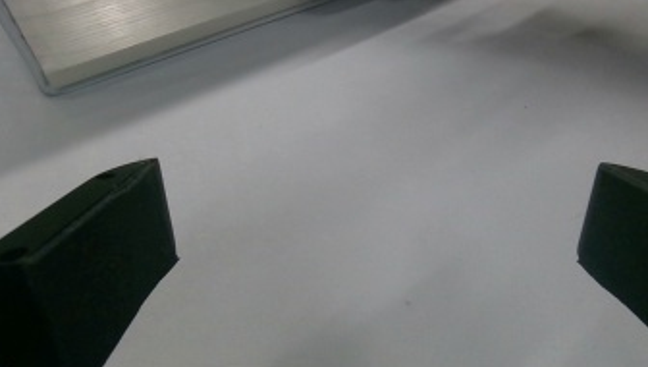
**Question:** Can you tell how far point [47, 290] is from the camera? Reply in plain English.
**Answer:** The camera sees point [47, 290] at a depth of 6.1 centimeters.

**Question:** Can you tell how far point [625, 124] is from the camera? Reply in plain English.
**Answer:** The camera sees point [625, 124] at a depth of 21.5 centimeters.

**Question:** Can you tell how far point [141, 64] is from the camera? Reply in plain English.
**Answer:** The camera sees point [141, 64] at a depth of 24.8 centimeters.

